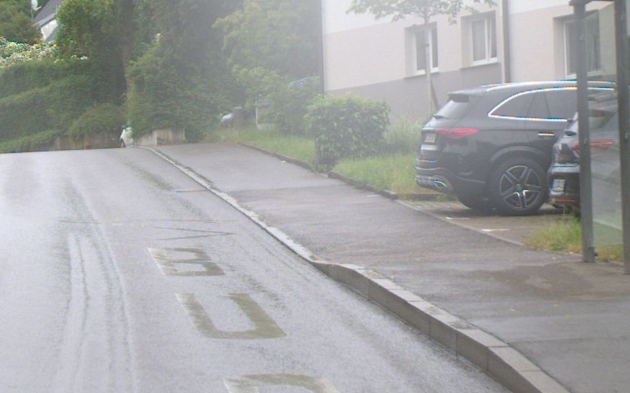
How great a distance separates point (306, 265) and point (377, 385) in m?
9.66

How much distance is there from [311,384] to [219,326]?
11.6 ft

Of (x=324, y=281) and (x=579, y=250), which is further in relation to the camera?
(x=579, y=250)

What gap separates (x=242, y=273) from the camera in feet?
72.9

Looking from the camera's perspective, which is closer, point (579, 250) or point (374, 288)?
point (374, 288)

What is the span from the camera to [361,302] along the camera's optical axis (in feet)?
62.2

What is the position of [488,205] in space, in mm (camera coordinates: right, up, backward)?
(2212, -112, -31184)

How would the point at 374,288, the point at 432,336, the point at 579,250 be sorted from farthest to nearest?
the point at 579,250 → the point at 374,288 → the point at 432,336

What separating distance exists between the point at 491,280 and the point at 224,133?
2145 inches

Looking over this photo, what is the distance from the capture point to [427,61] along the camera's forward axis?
170ft

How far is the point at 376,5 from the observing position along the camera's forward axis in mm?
46825

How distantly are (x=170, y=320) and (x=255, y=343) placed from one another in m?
2.11

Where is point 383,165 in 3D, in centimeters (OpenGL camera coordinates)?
(105, 48, -3742)

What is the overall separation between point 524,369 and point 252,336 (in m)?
3.20

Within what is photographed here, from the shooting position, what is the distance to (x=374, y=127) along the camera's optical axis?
42982 mm

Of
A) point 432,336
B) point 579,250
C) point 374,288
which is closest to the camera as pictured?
point 432,336

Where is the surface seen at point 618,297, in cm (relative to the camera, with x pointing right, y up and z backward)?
(213, -70, -1719)

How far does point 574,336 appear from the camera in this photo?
14.6 meters

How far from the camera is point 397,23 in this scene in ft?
173

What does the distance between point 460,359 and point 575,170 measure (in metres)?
10.6

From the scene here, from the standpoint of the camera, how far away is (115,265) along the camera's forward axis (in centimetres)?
2302

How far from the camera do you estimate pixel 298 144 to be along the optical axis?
50.6 metres
